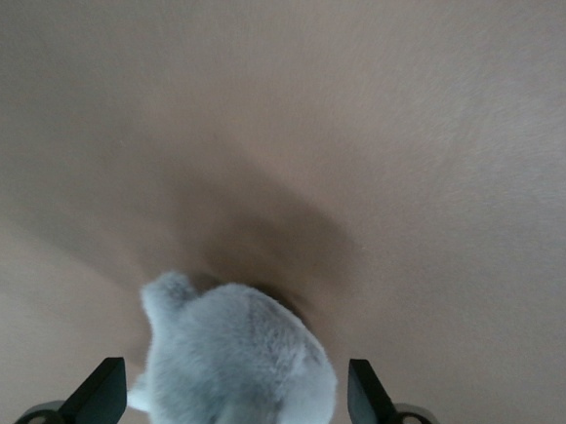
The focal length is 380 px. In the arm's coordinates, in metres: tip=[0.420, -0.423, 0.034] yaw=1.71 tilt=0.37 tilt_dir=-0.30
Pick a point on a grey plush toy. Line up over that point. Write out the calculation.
Grey plush toy: at (234, 389)
Going straight down, the gripper lands at: (236, 380)
Offset right in the image ≈ 0.006 m
Offset up in the image ≈ 0.018 m (as if seen from straight overhead; perspective puts the point's pixel below the landing spot)
Image right, in the arm's axes = (cos(yaw), sin(yaw)) = (cos(1.71), sin(1.71)) = (-0.139, 0.990)
Image up, in the arm's axes = (-sin(yaw), cos(yaw)) = (-0.990, -0.139)
Move = offset right * image right + offset up * image up = 0.006 * (-0.139, 0.990) + 0.018 * (-0.990, -0.139) = (-0.019, 0.003) m
Goal = tip + move = (0.420, -0.423) + (-0.019, 0.003) = (0.401, -0.420) m
Length of the move = sqrt((-0.019)^2 + 0.003^2) = 0.019 m
Lined up already (within 0.02 m)? 0.019 < 0.02, so yes
